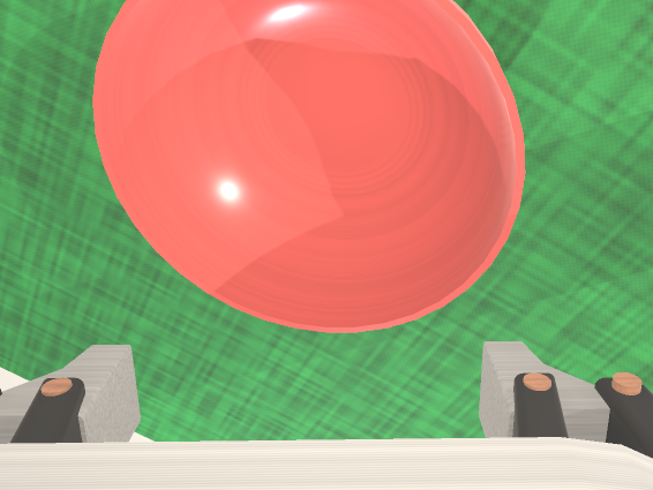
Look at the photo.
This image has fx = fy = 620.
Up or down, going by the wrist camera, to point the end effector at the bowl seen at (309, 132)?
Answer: Up, in the camera frame.
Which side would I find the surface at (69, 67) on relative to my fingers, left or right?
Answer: The surface at (69, 67)? left.
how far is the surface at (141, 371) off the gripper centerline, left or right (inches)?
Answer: 5.3 inches to the left.
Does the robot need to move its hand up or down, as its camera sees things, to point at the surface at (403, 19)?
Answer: Up in the wrist-cam view.
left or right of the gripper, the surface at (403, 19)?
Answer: From what I can see, right.
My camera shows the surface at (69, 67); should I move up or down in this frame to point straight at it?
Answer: In the picture, up.
